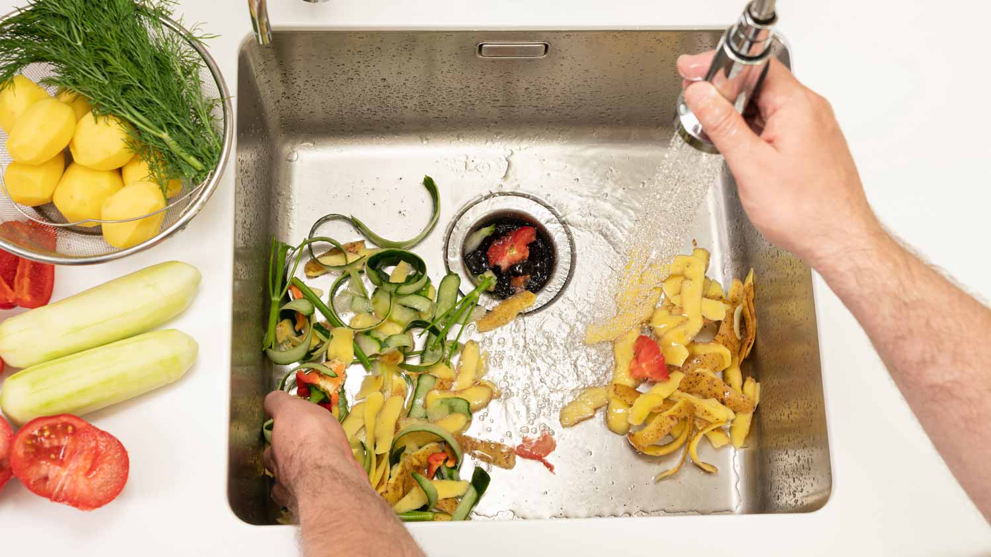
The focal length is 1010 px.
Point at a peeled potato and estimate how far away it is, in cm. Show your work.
Pixel: (85, 192)
Edges: (59, 209), (117, 171)
Size in pixels = √((117 − 59)² + (209 − 171)²) = 69 px
Real size ≈ 4.7 cm
Depth = focal length × real size / size in pixels = 1010 × 4.7 / 69 = 68.8 cm
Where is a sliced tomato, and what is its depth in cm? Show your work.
Pixel: (69, 461)
Edges: (14, 442), (126, 480)
Size in pixels = √((126 − 14)² + (480 − 442)²) = 118 px
Real size ≈ 7.6 cm
Depth = focal length × real size / size in pixels = 1010 × 7.6 / 118 = 65.1 cm
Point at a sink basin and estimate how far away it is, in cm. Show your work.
Pixel: (525, 158)
Edges: (243, 45), (828, 465)
Size in pixels = √((828 − 243)² + (465 − 45)²) = 720 px
Real size ≈ 61.9 cm
Depth = focal length × real size / size in pixels = 1010 × 61.9 / 720 = 86.8 cm
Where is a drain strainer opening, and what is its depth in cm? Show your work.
Pixel: (511, 247)
Edges: (448, 228), (573, 266)
Size in pixels = √((573 − 448)² + (266 − 228)²) = 131 px
Real size ≈ 11.6 cm
Depth = focal length × real size / size in pixels = 1010 × 11.6 / 131 = 89.4 cm
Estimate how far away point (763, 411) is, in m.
0.84
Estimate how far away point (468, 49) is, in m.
0.83
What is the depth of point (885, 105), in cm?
79.0
